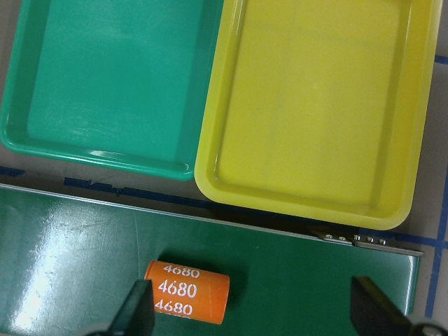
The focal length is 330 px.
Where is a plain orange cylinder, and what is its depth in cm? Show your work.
Pixel: (187, 292)
Opposite edges: (180, 316), (190, 267)
Span in pixels = sqrt((190 - 180)^2 + (316 - 267)^2) = 50 px
Physical span ≈ 4.7 cm
Depth = focal length * physical span / span in pixels = 330 * 4.7 / 50 = 31.0 cm
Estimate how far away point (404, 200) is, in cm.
38.3
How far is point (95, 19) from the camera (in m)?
0.408
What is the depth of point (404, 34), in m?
0.415
